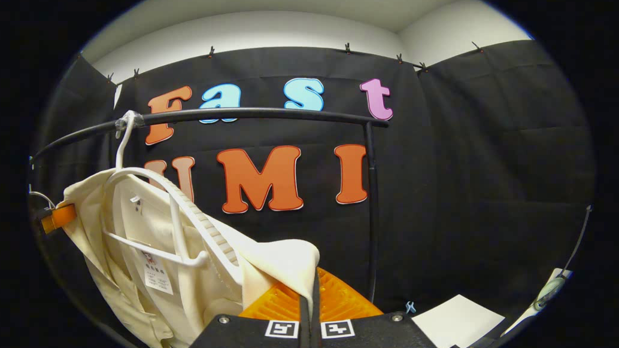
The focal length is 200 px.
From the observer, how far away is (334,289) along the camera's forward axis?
0.098 m

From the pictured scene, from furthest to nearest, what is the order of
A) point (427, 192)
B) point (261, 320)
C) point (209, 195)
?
point (427, 192), point (209, 195), point (261, 320)

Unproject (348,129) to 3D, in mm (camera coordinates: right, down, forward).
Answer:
(195, -253, 922)

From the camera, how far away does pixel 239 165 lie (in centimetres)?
81.4

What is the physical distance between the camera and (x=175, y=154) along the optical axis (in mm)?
773

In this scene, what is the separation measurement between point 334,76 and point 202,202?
1.037m

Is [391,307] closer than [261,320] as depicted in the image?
No

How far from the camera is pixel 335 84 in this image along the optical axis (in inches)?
38.24

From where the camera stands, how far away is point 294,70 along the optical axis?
3.115 ft

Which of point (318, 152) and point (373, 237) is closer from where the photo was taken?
point (373, 237)

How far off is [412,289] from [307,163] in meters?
1.123

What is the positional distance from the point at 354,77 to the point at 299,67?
1.080 feet

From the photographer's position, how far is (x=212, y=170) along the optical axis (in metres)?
0.797

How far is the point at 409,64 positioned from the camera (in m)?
1.133

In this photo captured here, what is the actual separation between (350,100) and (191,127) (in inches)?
33.25

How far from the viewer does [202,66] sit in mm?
873

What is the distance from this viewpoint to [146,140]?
75.0 cm

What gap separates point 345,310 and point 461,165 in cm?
117.2

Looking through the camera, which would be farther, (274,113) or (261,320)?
(274,113)

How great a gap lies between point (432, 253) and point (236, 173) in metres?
1.261

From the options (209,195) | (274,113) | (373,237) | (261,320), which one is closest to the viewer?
(261,320)

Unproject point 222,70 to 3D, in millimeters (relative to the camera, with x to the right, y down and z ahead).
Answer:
(-502, -700, 889)

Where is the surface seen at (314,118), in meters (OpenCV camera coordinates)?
(0.009, -0.113, 0.330)
